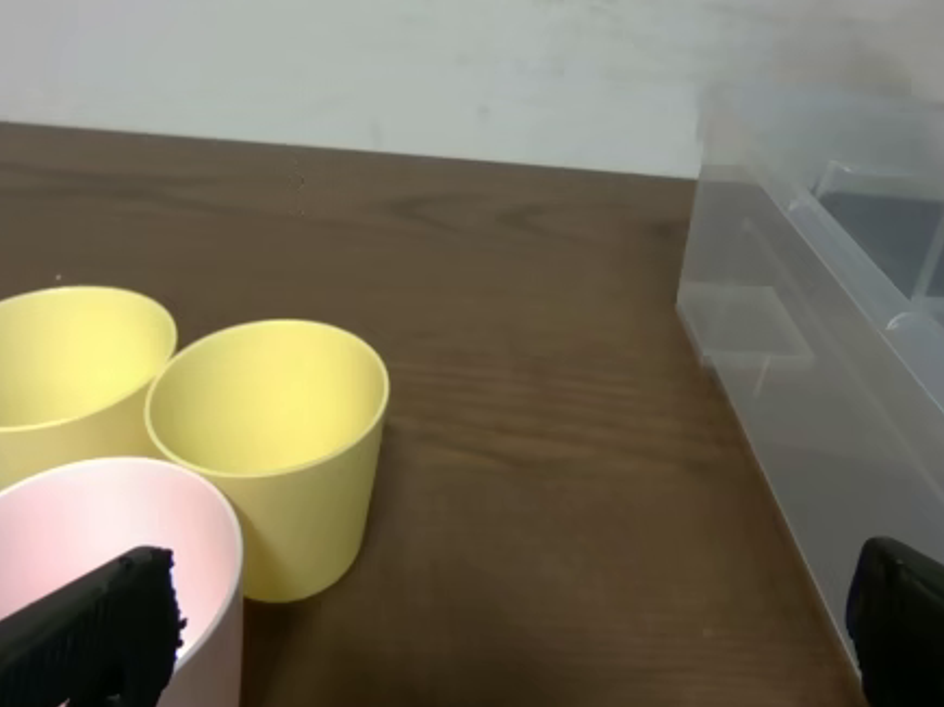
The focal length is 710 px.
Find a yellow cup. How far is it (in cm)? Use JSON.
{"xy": [270, 395], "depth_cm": 27.4}
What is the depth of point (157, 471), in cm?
20.3
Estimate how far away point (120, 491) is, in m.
0.205
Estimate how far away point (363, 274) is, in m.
0.448
